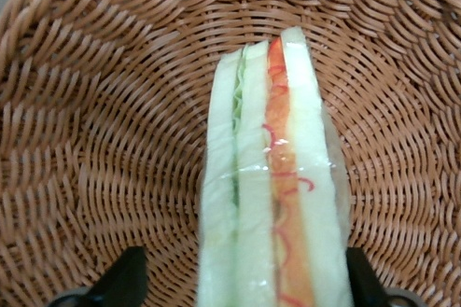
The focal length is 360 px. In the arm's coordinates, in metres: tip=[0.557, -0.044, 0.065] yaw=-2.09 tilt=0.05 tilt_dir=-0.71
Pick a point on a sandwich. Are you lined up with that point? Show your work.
Sandwich: at (272, 219)
Going straight down, the gripper lands at: (248, 256)
Offset right in the picture ≈ 0.011 m
Offset up in the picture ≈ 0.029 m
Picture right, in the arm's axes = (cos(yaw), sin(yaw)) = (cos(-2.09), sin(-2.09)) = (-0.496, -0.868)
Picture up, in the arm's axes = (-sin(yaw), cos(yaw)) = (0.868, -0.496)
Move = offset right · picture right + offset up · picture up = 0.011 · (-0.496, -0.868) + 0.029 · (0.868, -0.496) = (0.020, -0.024) m
Goal = tip + move = (0.557, -0.044) + (0.020, -0.024) = (0.577, -0.068) m
Distance to move = √(0.020² + (-0.024)²) = 0.031 m
Lined up (within 0.02 m)? 0.031 ≥ 0.02, so no
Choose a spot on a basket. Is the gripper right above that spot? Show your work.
Basket: at (86, 98)
Going straight down, the gripper lands at: (248, 256)
Offset right in the picture ≈ -0.094 m
Offset up in the picture ≈ 0.072 m
Picture right, in the arm's axes = (cos(yaw), sin(yaw)) = (cos(-2.09), sin(-2.09)) = (-0.496, -0.868)
Picture up, in the arm's axes = (-sin(yaw), cos(yaw)) = (0.868, -0.496)
Move = offset right · picture right + offset up · picture up = -0.094 · (-0.496, -0.868) + 0.072 · (0.868, -0.496) = (0.109, 0.046) m
Goal = tip + move = (0.557, -0.044) + (0.109, 0.046) = (0.666, 0.002) m
Distance to move = √(0.109² + 0.046²) = 0.118 m
Lined up (within 0.02 m)? 0.118 ≥ 0.02, so no
